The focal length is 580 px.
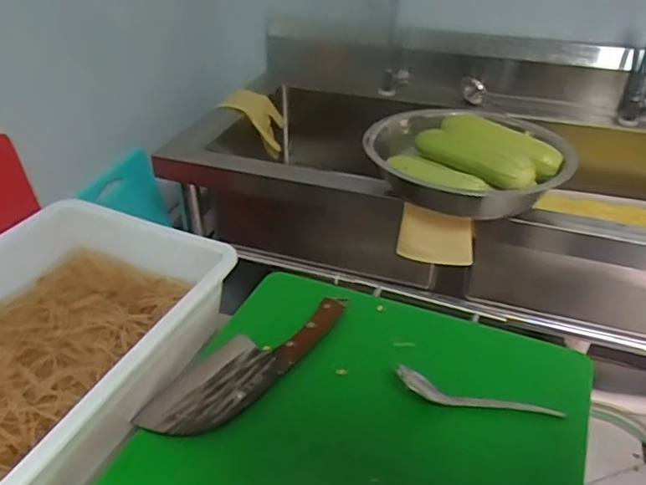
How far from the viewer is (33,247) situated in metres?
0.743

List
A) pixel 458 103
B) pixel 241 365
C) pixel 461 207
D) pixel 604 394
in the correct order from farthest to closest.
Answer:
1. pixel 604 394
2. pixel 458 103
3. pixel 461 207
4. pixel 241 365

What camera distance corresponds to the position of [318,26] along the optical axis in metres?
1.509

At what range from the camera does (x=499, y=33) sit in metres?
1.354

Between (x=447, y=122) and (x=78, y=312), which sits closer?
(x=78, y=312)

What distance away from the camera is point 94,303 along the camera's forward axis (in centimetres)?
69.3

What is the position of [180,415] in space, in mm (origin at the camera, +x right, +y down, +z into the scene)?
(-146, 177, 591)

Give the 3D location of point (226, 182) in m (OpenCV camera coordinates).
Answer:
(-0.192, -0.119, 1.150)

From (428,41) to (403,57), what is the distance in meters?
0.085

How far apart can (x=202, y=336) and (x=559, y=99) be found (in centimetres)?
111.9

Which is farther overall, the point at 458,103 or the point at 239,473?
the point at 458,103

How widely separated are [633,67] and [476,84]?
1.173 ft

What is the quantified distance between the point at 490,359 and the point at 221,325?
0.341m

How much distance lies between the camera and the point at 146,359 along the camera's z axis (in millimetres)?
604

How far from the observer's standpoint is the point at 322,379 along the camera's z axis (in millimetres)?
631

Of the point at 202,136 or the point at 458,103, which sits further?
the point at 458,103

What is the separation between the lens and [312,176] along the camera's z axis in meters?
1.081

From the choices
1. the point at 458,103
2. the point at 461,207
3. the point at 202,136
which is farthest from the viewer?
the point at 458,103

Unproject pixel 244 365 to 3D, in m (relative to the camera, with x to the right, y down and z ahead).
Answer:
(-0.086, 0.135, 0.633)

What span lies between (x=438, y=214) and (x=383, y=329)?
0.341 meters

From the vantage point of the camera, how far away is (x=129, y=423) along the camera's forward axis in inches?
23.22

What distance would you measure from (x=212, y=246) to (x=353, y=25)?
3.119 feet

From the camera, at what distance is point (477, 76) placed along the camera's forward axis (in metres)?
1.449
